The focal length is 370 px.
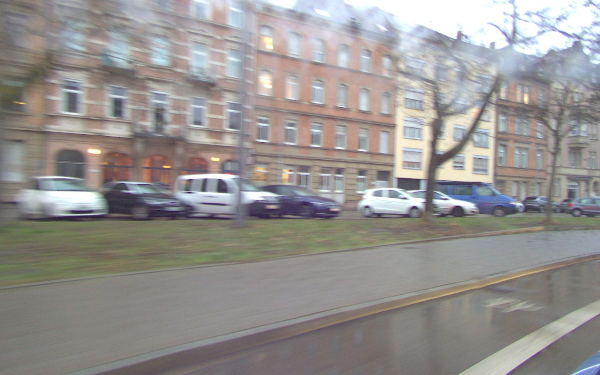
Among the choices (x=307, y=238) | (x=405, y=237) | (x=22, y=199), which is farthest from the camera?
(x=22, y=199)

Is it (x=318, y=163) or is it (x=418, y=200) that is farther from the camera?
(x=318, y=163)

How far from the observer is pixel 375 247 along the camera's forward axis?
937cm

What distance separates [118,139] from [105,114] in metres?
1.68

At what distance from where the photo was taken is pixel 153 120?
23.9 m

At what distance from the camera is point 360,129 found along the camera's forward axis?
32320 millimetres

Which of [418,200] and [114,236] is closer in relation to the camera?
[114,236]

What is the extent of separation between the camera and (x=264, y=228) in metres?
10.7

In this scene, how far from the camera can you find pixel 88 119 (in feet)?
73.9

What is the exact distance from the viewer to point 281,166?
28.2 metres

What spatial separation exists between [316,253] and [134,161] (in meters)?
19.1

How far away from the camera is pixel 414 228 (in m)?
12.7

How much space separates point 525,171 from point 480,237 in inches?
1426

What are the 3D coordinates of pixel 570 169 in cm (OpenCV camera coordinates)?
(3249, -212, 4592)

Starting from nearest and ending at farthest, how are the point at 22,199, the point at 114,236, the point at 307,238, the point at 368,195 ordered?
the point at 114,236
the point at 307,238
the point at 22,199
the point at 368,195

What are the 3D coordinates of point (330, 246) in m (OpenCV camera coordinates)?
(0.73, 1.38, 8.90)

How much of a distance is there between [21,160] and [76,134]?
3332 millimetres

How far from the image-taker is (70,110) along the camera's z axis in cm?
2244

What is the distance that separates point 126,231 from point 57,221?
2.81 metres

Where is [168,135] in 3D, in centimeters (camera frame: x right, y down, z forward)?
(-856, -323, 2367)

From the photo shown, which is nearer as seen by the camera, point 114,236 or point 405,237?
point 114,236

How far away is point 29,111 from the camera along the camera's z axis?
21.1 meters

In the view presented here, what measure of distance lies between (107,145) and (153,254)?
18.9m
